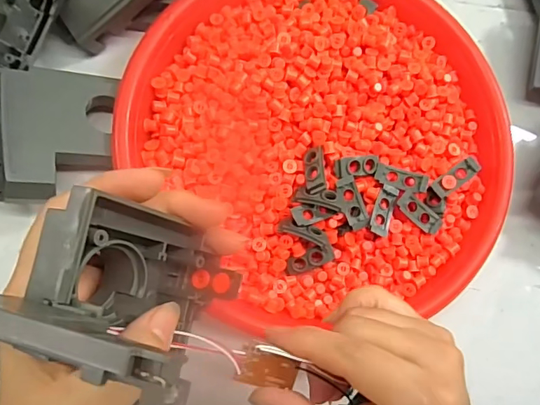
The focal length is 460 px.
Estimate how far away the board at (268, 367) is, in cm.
20.1
